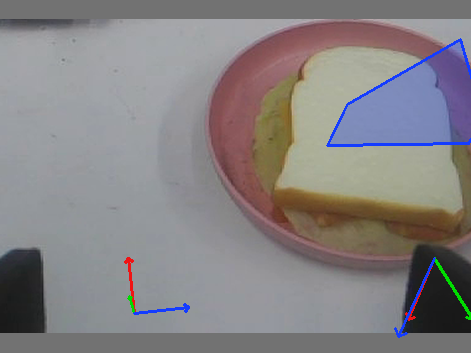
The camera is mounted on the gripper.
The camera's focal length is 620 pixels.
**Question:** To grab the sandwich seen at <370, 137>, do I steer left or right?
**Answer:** right

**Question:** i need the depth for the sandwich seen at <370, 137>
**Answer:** approx. 38.4 cm

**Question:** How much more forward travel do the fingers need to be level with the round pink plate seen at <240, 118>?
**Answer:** approx. 31.9 cm

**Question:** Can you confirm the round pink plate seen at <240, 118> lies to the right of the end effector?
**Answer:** yep

